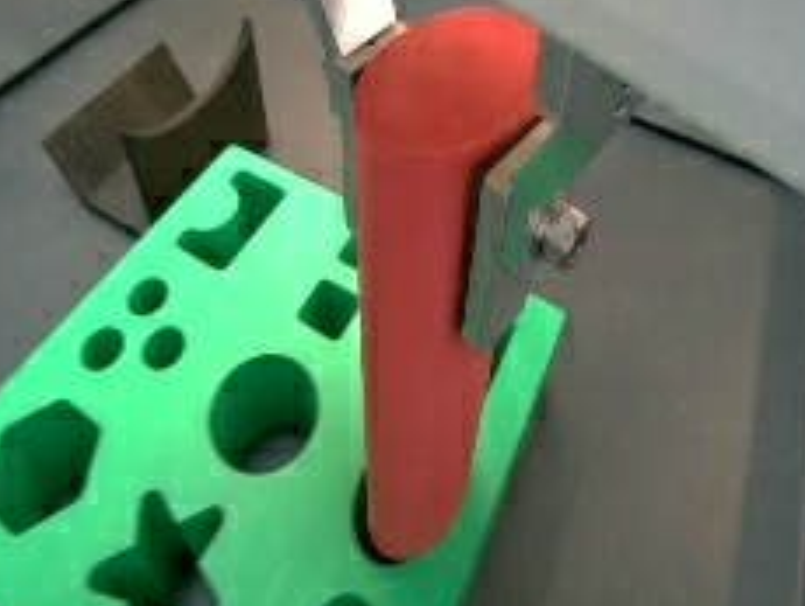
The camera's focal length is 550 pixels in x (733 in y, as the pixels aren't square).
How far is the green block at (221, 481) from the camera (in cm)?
25.6
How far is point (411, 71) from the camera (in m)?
0.125
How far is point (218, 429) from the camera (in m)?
0.274
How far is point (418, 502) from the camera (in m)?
0.194
